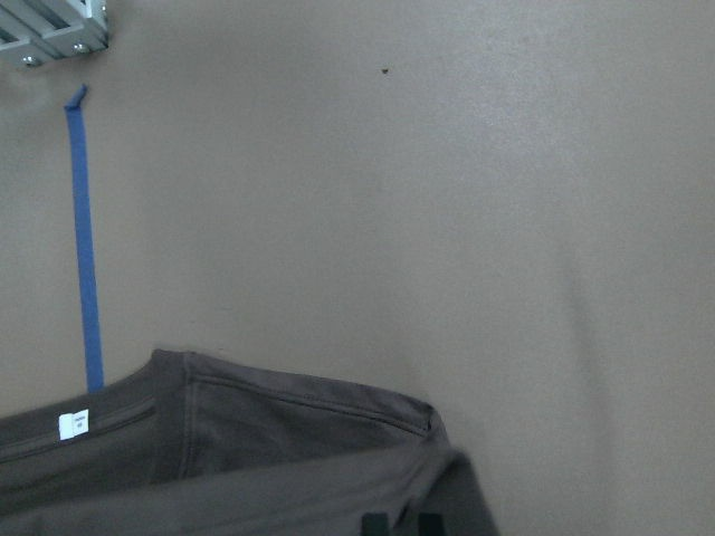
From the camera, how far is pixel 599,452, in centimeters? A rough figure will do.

Around 25 centimeters.

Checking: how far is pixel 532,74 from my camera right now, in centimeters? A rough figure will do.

Around 27 centimeters.

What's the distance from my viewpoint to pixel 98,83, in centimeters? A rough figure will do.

Around 31 centimeters.

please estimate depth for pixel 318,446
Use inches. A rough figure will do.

Around 10 inches.

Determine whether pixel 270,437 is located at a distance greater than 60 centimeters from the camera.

No.

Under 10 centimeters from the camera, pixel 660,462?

No.

